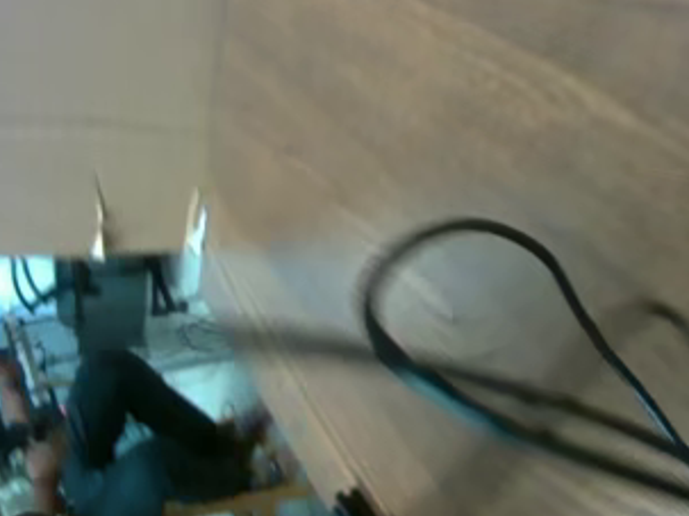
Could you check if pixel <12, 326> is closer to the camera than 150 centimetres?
No.
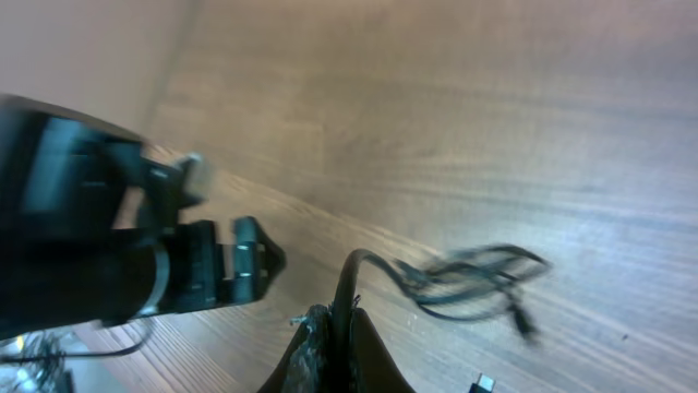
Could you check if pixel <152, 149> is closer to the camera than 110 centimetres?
Yes.
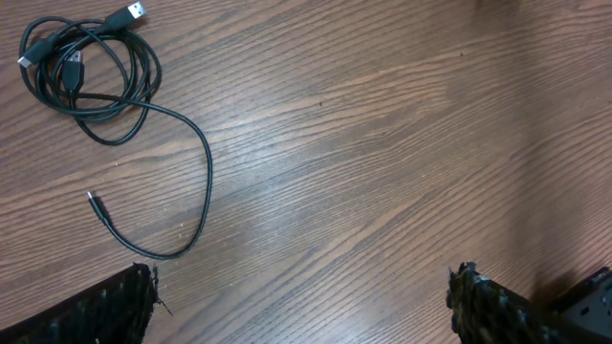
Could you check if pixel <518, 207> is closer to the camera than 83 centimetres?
Yes.
